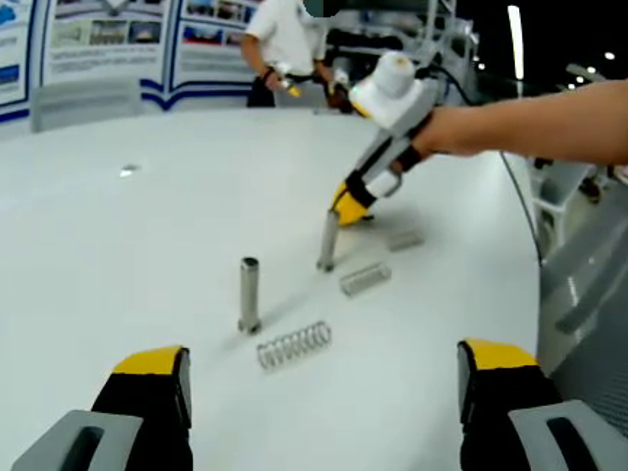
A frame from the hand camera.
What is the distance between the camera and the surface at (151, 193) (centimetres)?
approx. 37.7 cm
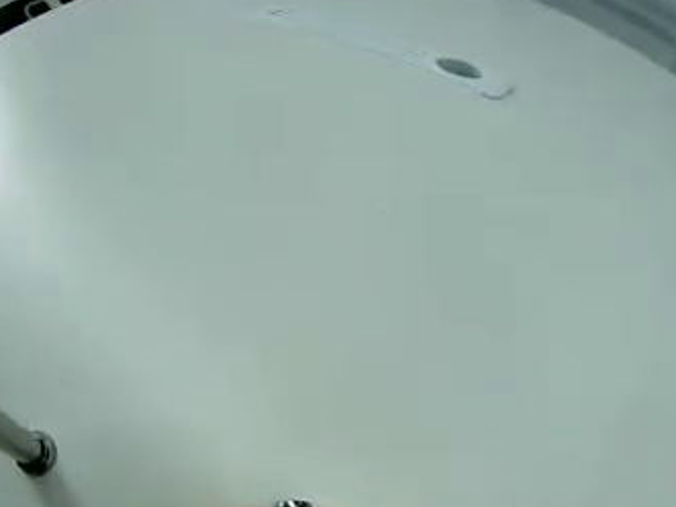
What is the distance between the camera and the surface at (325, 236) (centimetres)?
approx. 19.0 cm
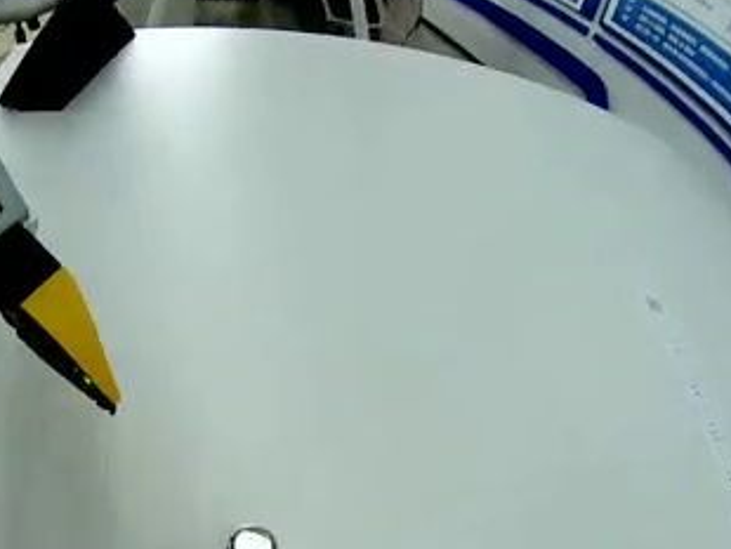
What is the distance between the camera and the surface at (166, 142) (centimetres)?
approx. 35.8 cm
